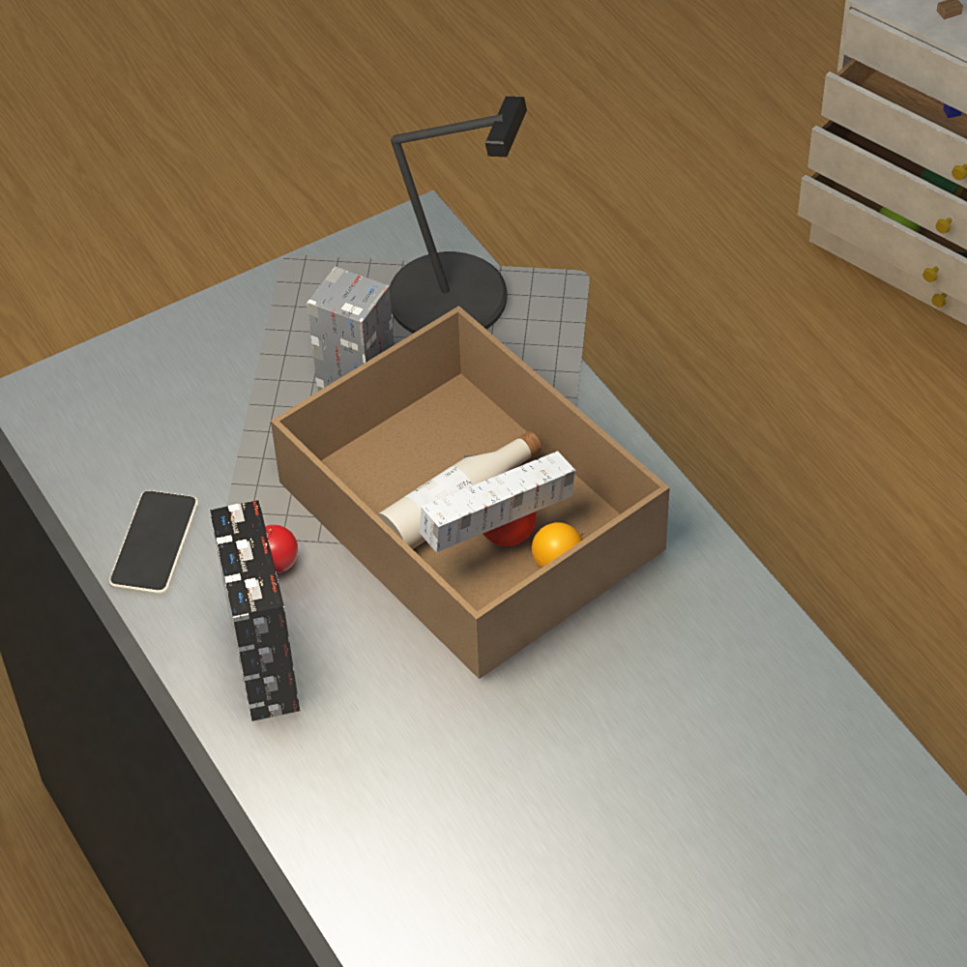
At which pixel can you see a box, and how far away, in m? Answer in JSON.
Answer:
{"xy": [348, 324], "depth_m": 2.853}

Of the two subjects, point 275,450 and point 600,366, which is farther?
point 600,366

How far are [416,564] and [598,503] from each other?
0.998 ft

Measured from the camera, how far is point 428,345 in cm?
294.4

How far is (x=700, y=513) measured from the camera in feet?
9.436

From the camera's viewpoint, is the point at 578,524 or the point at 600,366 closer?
the point at 578,524

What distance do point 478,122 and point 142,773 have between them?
89.7 cm

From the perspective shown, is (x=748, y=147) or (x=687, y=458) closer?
(x=687, y=458)

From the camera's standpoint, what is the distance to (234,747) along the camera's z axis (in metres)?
2.670

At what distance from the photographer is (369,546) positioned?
278.3 cm

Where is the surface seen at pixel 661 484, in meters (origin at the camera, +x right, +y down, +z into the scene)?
(0.214, 0.002, 2.749)

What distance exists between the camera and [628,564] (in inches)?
110.05

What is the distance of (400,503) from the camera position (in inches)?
110.95

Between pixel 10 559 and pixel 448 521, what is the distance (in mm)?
595

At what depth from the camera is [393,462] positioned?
2935 millimetres

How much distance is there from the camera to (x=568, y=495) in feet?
9.182

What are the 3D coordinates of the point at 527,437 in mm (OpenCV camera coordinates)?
(56, -58, 2897)

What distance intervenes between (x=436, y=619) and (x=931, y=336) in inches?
73.74
